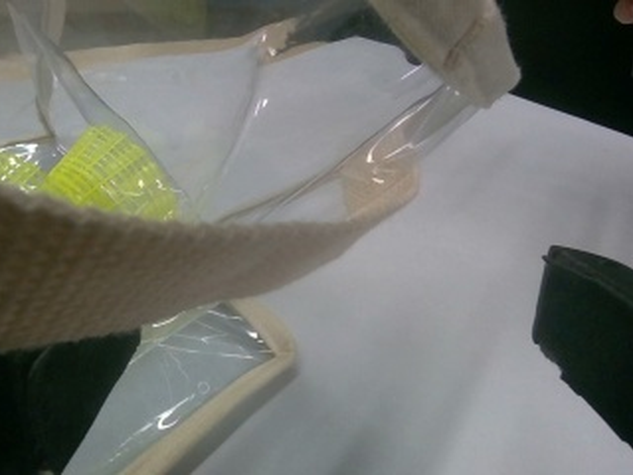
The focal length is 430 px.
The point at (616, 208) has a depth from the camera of 37 cm.
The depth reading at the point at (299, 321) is 20 cm.
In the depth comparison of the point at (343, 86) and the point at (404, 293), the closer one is the point at (404, 293).
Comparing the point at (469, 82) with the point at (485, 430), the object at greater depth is the point at (485, 430).
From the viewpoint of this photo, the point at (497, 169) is 38 cm away.
